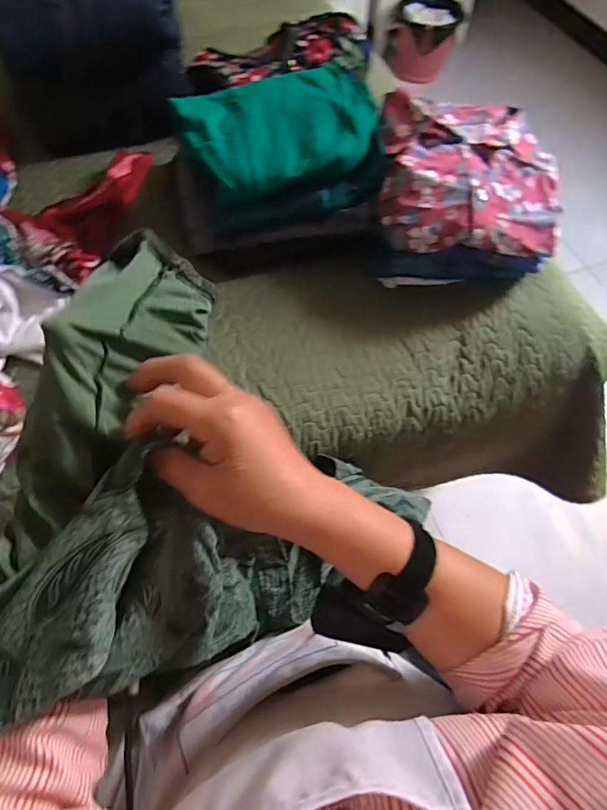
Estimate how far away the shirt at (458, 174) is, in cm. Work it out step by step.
Edge pixels: (377, 197), (559, 197)
Actual span ~ 23.6 cm
Apparent span = 559 - 377 = 182 px
Focal length ~ 490 px
Distance from the camera = focal length * actual span / apparent span = 490 * 23.6 / 182 = 63.5 cm
